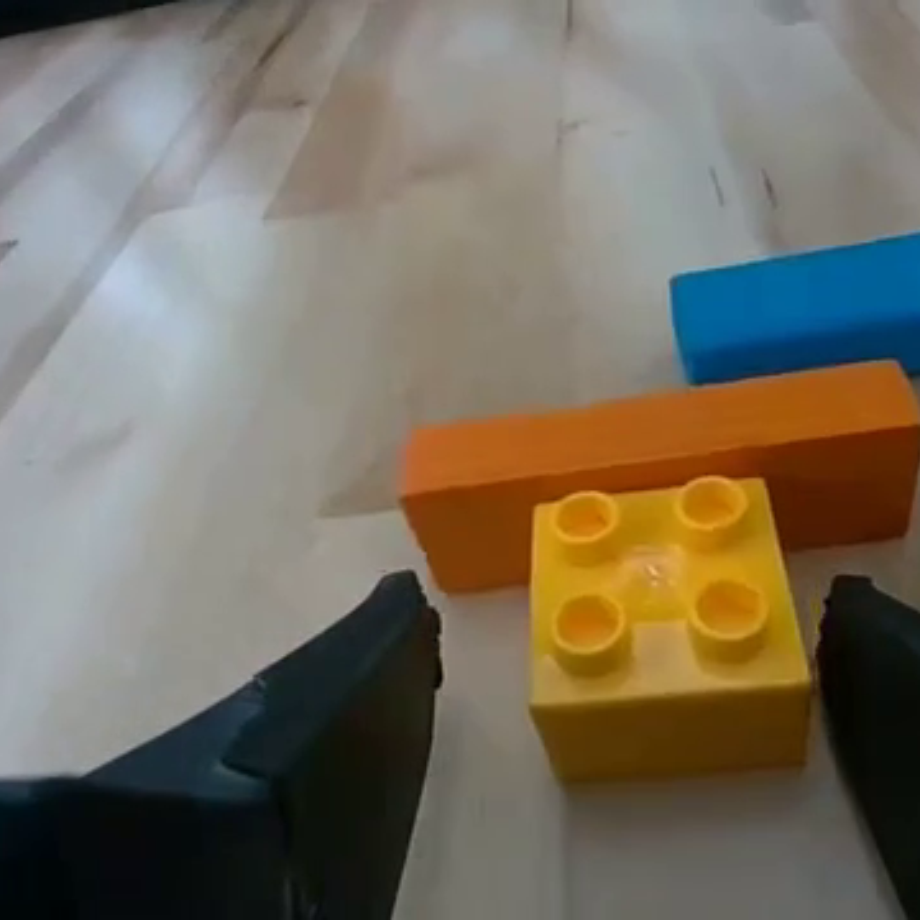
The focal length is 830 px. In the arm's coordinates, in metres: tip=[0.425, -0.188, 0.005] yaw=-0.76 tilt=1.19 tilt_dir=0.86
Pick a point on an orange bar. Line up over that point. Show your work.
Orange bar: pixel (665, 474)
Going straight down, the gripper lands at: (633, 612)
Error right in the picture ≈ 0.007 m
Error up in the picture ≈ 0.015 m
Picture right, in the arm's axes = (cos(yaw), sin(yaw)) = (cos(-0.76), sin(-0.76)) = (0.725, -0.689)
Picture up, in the arm's axes = (-sin(yaw), cos(yaw)) = (0.689, 0.725)
Move = error right × picture right + error up × picture up = 0.007 × (0.725, -0.689) + 0.015 × (0.689, 0.725) = (0.015, 0.006) m
Target = tip + move = (0.425, -0.188) + (0.015, 0.006) = (0.440, -0.182) m
Length of the move = √(0.015² + 0.006²) = 0.016 m
Already lined up (within 0.02 m)? 0.016 < 0.02, so yes
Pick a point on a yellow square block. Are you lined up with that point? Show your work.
Yellow square block: pixel (665, 627)
Going straight down, the gripper lands at: (633, 612)
Error right in the picture ≈ 0.005 m
Error up in the picture ≈ -0.009 m
Picture right, in the arm's axes = (cos(yaw), sin(yaw)) = (cos(-0.76), sin(-0.76)) = (0.725, -0.689)
Picture up, in the arm's axes = (-sin(yaw), cos(yaw)) = (0.689, 0.725)
Move = error right × picture right + error up × picture up = 0.005 × (0.725, -0.689) + (-0.009) × (0.689, 0.725) = (-0.003, -0.010) m
Target = tip + move = (0.425, -0.188) + (-0.003, -0.010) = (0.422, -0.198) m
Length of the move = √((-0.003)² + (-0.010)²) = 0.010 m
Lined up (within 0.02 m)? 0.010 < 0.02, so yes
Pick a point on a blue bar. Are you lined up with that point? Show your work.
Blue bar: pixel (905, 287)
Going straight down, the gripper lands at: (633, 612)
Error right in the picture ≈ 0.052 m
Error up in the picture ≈ 0.057 m
Picture right, in the arm's axes = (cos(yaw), sin(yaw)) = (cos(-0.76), sin(-0.76)) = (0.725, -0.689)
Picture up, in the arm's axes = (-sin(yaw), cos(yaw)) = (0.689, 0.725)
Move = error right × picture right + error up × picture up = 0.052 × (0.725, -0.689) + 0.057 × (0.689, 0.725) = (0.077, 0.005) m
Target = tip + move = (0.425, -0.188) + (0.077, 0.005) = (0.502, -0.183) m
Length of the move = √(0.077² + 0.005²) = 0.077 m
Lined up (within 0.02 m)? 0.077 ≥ 0.02, so no
